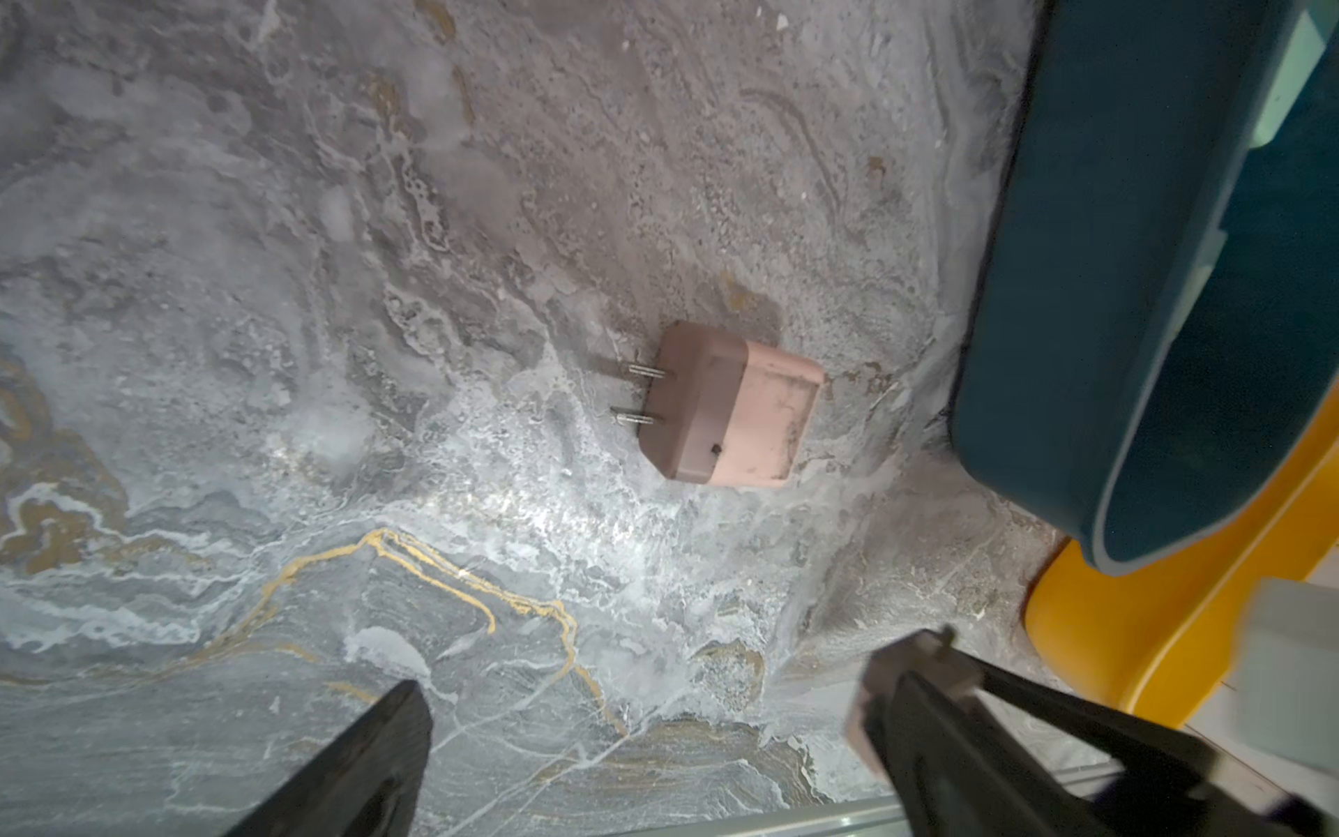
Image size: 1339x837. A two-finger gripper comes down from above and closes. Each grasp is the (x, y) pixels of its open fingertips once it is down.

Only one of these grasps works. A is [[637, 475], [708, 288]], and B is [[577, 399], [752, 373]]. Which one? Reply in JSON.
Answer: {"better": "A", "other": "finger_hits_object"}

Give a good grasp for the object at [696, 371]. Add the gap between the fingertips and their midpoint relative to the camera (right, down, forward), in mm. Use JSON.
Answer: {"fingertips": [[670, 490], [733, 288]], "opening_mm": 63, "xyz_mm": [13, -9, 148]}

